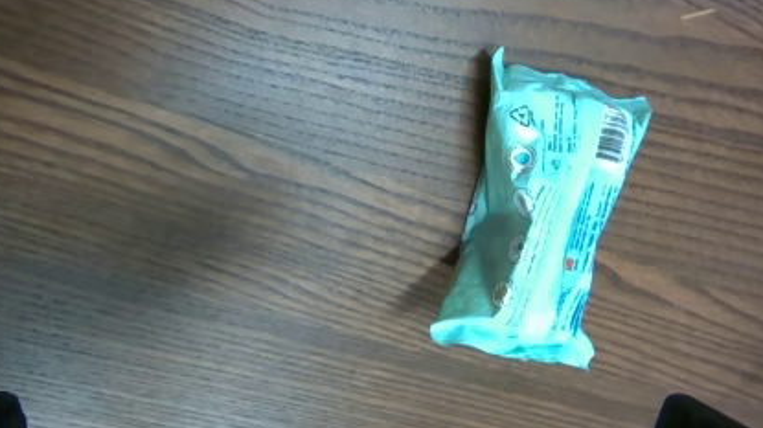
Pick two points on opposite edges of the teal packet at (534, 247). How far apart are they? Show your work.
True span ~ 12.2 cm
Endpoints: (510, 357), (573, 80)
Span in the image = sqrt((573 - 510)**2 + (357 - 80)**2) = 284 px
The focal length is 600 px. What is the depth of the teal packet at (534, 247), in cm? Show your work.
Distance = focal length * true span / span in the image = 600 * 12.2 / 284 = 25.8 cm
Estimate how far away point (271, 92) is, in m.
0.238
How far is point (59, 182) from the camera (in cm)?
22.8
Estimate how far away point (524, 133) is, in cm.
23.9
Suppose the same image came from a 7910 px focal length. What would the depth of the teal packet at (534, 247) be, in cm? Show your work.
Distance = focal length * true span / span in the image = 7910 * 12.2 / 284 = 339.8 cm
